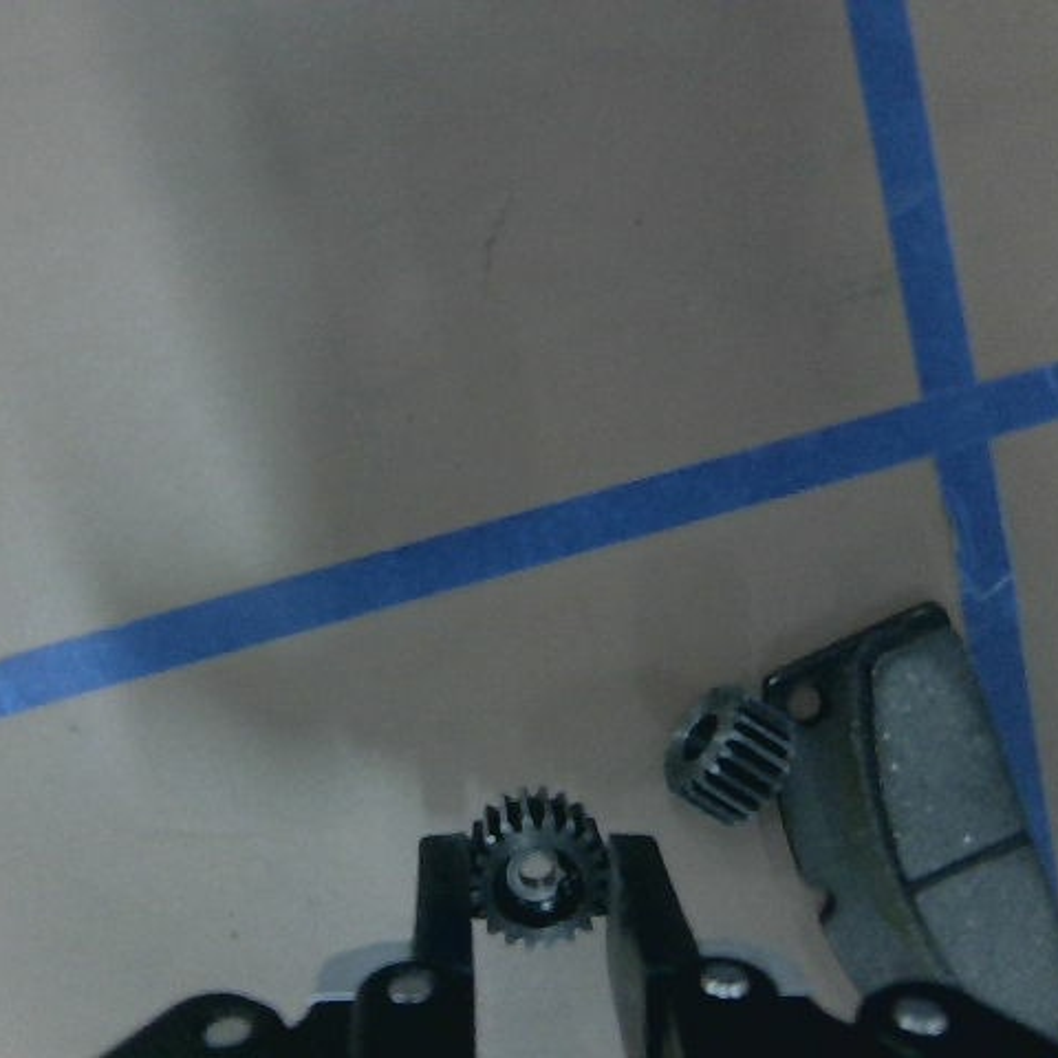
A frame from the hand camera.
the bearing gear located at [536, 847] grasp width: 0.8in
